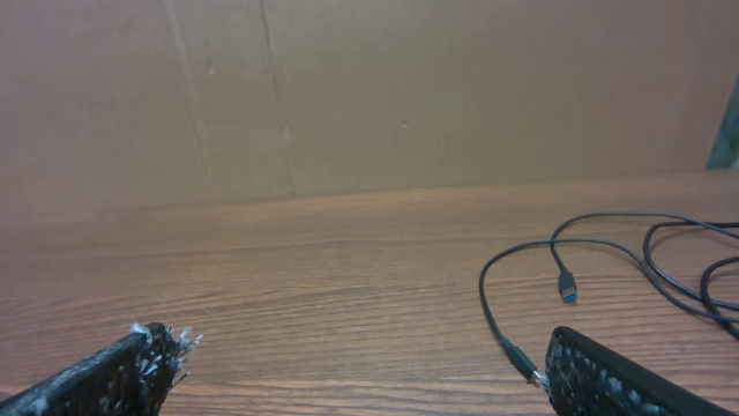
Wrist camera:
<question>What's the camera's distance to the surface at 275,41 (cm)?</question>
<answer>55.0 cm</answer>
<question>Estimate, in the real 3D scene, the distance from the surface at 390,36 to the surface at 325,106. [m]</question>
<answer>0.142 m</answer>
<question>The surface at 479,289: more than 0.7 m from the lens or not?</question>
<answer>no</answer>
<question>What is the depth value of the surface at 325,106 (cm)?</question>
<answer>58.6 cm</answer>
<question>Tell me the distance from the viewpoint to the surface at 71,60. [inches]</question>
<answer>22.9 in</answer>
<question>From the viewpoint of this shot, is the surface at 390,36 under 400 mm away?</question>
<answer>no</answer>
